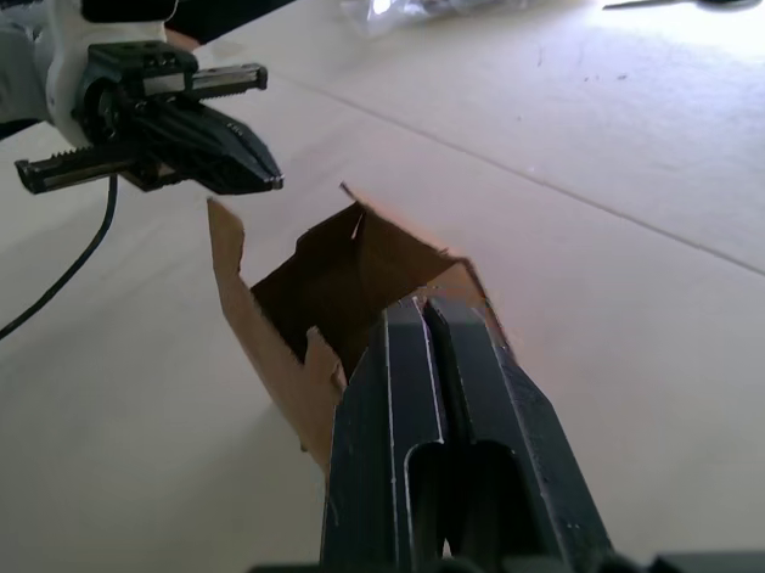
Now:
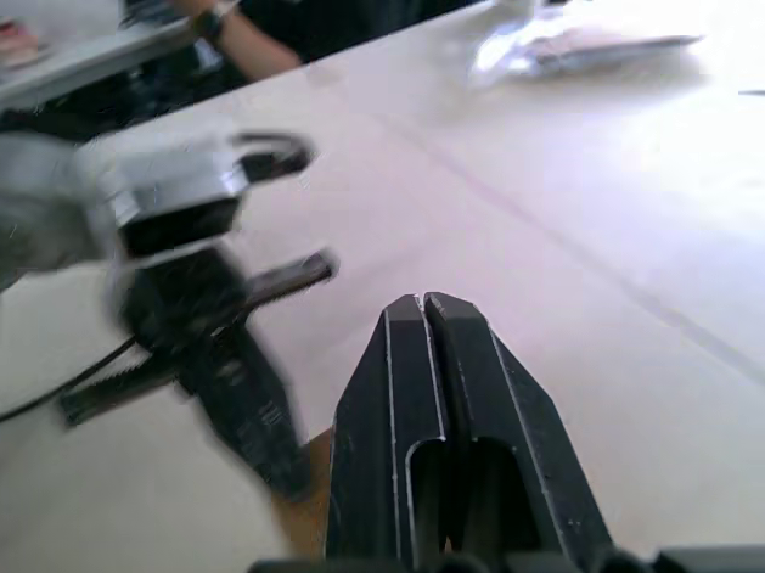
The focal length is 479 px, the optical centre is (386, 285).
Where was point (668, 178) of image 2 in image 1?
[550, 87]
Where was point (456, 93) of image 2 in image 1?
[356, 43]
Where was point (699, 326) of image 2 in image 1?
[583, 196]
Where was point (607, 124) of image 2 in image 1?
[495, 51]
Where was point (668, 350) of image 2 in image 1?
[559, 219]
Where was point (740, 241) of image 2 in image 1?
[612, 127]
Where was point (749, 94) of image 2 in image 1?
[613, 10]
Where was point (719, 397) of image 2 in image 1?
[602, 245]
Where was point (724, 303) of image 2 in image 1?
[602, 176]
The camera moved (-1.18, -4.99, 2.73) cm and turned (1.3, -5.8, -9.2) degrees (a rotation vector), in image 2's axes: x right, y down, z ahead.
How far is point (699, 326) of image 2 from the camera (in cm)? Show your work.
Same point in image 1: (583, 196)
Lens distortion: small
With the camera's turn undone = (583, 196) rotated by (-1.3, 5.8, 9.2) degrees = (653, 241)
Parallax in y = 241 - 326 = -85 px
Pixels from centre = 241 - 285 = -44 px
Depth = (focal length · move down - pixels from centre · move ahead) / parallax = (479 · (-4.99) - (-44) · 2.73) / (-85) = (-2390.21 - (-120.12)) / (-85) = -2270.09 / (-85) = 26.7 cm
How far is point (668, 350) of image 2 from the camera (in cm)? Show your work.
Same point in image 1: (559, 219)
Lens distortion: small
With the camera's turn undone = (559, 219) rotated by (-1.3, 5.8, 9.2) degrees = (623, 261)
Parallax in y = 261 - 350 = -89 px
Pixels from centre = 261 - 285 = -24 px
Depth = (focal length · move down - pixels from centre · move ahead) / parallax = (479 · (-4.99) - (-24) · 2.73) / (-89) = (-2390.21 - (-65.52)) / (-89) = -2324.69 / (-89) = 26.1 cm
